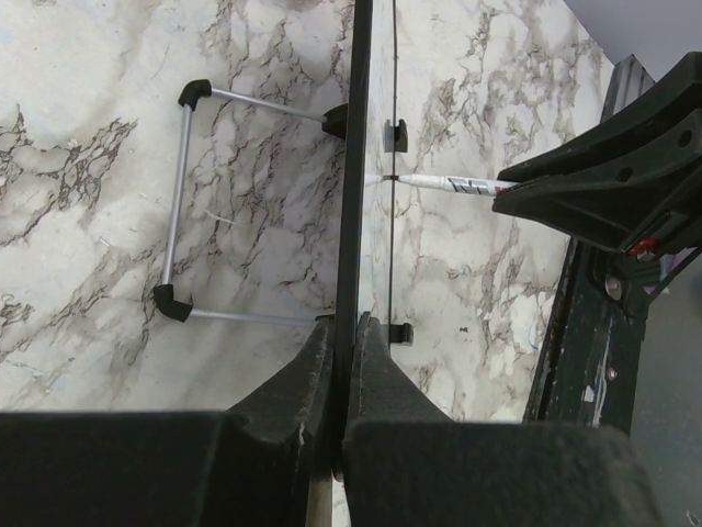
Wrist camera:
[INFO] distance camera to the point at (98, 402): 250 millimeters
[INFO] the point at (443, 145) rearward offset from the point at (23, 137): 175 millimeters
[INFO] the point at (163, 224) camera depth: 289 millimeters
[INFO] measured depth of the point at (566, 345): 456 millimeters
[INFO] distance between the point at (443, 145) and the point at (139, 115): 257 millimeters
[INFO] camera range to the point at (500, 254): 443 millimeters
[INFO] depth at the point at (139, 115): 297 millimeters
